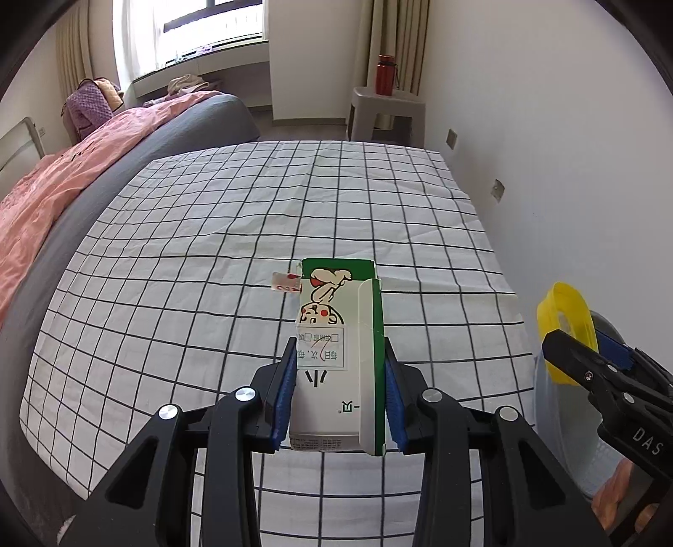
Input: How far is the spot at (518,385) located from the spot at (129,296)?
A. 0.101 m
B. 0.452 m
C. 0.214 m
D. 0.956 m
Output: B. 0.452 m
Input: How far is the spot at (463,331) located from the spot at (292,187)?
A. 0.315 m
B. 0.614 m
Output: A. 0.315 m
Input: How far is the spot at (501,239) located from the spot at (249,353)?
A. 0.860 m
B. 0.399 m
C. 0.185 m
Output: A. 0.860 m
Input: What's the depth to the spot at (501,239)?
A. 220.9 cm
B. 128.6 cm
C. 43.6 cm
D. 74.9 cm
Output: D. 74.9 cm
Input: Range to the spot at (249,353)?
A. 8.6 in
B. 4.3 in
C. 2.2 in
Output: A. 8.6 in
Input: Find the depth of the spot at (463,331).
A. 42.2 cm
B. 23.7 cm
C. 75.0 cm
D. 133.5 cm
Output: B. 23.7 cm
